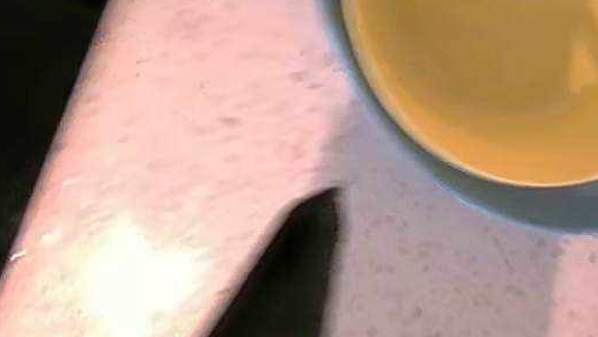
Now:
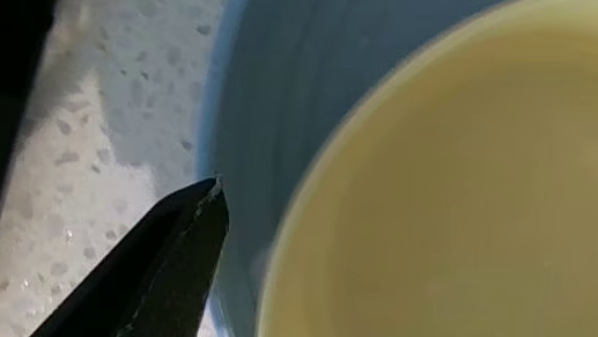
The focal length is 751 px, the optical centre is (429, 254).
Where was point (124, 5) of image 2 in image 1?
out of view
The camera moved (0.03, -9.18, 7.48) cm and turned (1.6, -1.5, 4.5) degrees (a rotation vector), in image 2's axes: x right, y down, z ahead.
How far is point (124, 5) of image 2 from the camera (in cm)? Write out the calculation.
Same point in image 1: out of view, so can't triangulate
Estimated depth ≈ 13.7 cm
